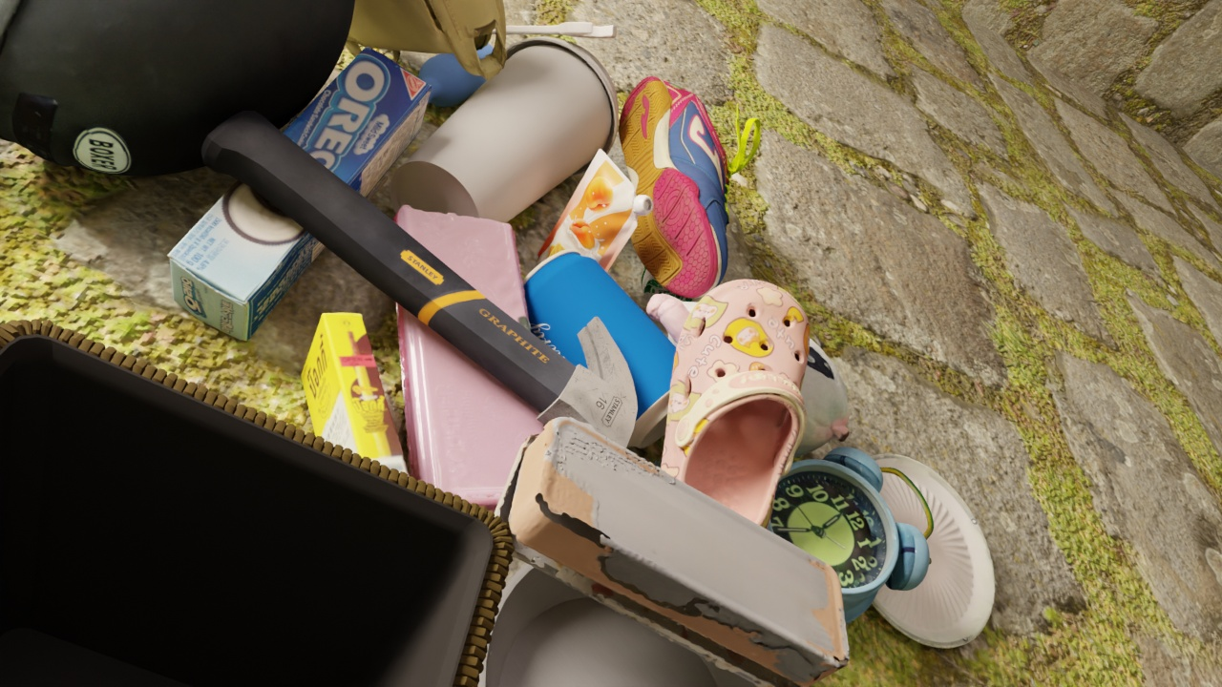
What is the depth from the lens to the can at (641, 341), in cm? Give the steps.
Opposite edges: (530, 271), (662, 435)
Actual size across the line of sight ≈ 15.8 cm
Size in pixels = √((662 − 530)² + (435 − 271)²) = 211 px
Focal length ≈ 880 px
Depth = focal length × actual size / size in pixels = 880 × 15.8 / 211 = 65.9 cm
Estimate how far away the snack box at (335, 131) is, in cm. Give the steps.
Opposite edges: (398, 65), (192, 316)
Actual size across the line of sight ≈ 21.9 cm
Size in pixels = √((398 − 192)² + (316 − 65)²) = 325 px
Depth = focal length × actual size / size in pixels = 880 × 21.9 / 325 = 59.3 cm
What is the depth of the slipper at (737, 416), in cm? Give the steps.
Opposite edges: (734, 279), (754, 523)
Actual size across the line of sight ≈ 16.0 cm
Size in pixels = √((754 − 734)² + (523 − 279)²) = 245 px
Depth = focal length × actual size / size in pixels = 880 × 16.0 / 245 = 57.5 cm
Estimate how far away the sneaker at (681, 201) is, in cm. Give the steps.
Opposite edges: (665, 81), (690, 298)
Actual size across the line of sight ≈ 19.0 cm
Size in pixels = √((690 − 665)² + (298 − 81)²) = 218 px
Depth = focal length × actual size / size in pixels = 880 × 19.0 / 218 = 76.7 cm
